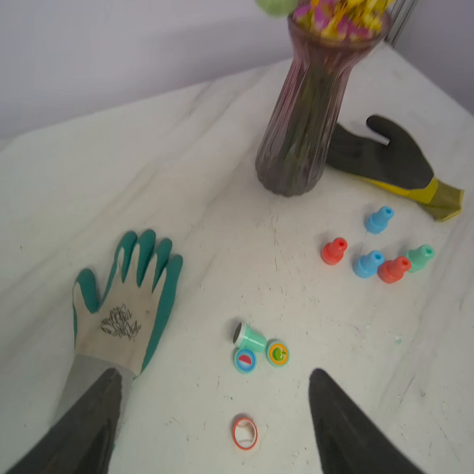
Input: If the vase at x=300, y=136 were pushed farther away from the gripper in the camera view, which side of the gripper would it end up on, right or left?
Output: Right
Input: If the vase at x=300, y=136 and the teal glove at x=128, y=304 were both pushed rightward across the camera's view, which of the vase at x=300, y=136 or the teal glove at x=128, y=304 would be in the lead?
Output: The vase
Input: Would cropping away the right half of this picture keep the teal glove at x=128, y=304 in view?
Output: Yes
